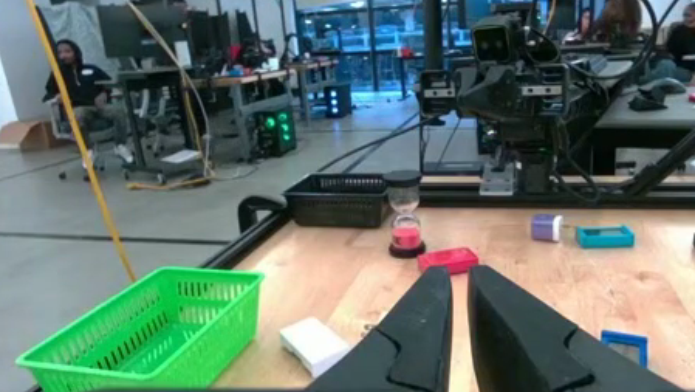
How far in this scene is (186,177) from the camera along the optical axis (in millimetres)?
4227

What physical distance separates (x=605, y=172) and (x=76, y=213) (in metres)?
3.63

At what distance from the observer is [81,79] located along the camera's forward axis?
410.5 centimetres

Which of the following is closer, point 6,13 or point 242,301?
point 242,301

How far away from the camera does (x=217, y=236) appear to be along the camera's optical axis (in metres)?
2.96

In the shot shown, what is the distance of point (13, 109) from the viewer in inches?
213.13

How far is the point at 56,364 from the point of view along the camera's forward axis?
1.208 ft

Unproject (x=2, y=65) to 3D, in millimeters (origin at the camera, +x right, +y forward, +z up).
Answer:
(-3336, 5286, 1270)

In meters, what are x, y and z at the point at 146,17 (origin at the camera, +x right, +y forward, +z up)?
(-1.525, 4.033, 1.367)

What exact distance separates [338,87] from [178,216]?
6.992 ft

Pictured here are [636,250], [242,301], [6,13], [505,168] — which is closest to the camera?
[242,301]

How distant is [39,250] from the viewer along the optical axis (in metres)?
3.12

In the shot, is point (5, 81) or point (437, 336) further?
point (5, 81)

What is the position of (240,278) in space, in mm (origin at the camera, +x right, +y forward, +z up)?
(-93, 461, -73)

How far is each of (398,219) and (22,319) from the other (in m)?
2.29

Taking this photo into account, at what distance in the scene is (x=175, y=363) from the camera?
0.36m

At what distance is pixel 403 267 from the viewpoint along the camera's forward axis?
573mm

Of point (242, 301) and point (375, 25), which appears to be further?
point (375, 25)

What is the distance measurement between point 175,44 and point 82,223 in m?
1.56

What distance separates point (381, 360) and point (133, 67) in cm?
450.0

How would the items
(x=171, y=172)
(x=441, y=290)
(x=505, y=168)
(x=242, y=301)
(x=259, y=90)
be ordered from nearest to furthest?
(x=441, y=290)
(x=242, y=301)
(x=505, y=168)
(x=171, y=172)
(x=259, y=90)

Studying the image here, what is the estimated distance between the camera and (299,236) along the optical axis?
699 mm

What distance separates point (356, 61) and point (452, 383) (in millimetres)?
4734
